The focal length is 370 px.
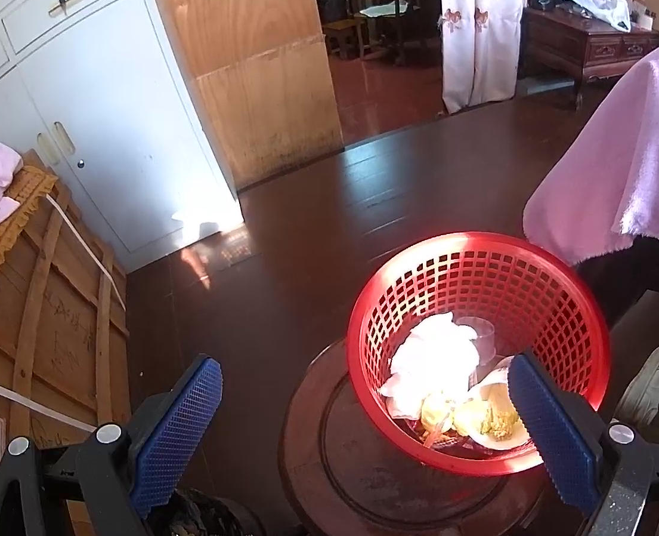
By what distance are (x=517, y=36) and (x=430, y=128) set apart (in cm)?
71.8

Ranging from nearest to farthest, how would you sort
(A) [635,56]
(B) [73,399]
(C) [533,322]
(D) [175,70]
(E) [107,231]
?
(C) [533,322] → (B) [73,399] → (D) [175,70] → (E) [107,231] → (A) [635,56]

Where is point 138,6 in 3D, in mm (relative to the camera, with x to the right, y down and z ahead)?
(-482, -614, 628)

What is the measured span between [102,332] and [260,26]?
1130 mm

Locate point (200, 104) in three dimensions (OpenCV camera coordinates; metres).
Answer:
(-0.452, -0.549, 1.111)

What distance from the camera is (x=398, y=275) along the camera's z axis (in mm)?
314

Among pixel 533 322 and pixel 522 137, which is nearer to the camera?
pixel 533 322

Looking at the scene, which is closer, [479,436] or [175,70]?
[479,436]

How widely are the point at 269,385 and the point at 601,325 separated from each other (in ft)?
2.520

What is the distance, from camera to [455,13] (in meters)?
1.295

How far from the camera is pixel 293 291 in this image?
103.6 cm

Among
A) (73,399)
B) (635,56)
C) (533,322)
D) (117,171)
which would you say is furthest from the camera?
(635,56)

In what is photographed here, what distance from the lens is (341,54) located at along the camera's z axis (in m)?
2.582

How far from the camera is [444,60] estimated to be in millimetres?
1485

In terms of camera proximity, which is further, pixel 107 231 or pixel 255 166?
pixel 255 166

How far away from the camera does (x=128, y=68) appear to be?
2.410ft

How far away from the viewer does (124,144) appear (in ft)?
2.901

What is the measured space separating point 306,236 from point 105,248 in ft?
2.238

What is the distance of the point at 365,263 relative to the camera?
1059 mm

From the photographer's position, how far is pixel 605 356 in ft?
0.690

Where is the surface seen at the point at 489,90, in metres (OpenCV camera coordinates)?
(0.816, -0.922, 1.614)

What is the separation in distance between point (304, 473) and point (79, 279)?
82.1cm

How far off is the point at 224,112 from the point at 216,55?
0.765 feet
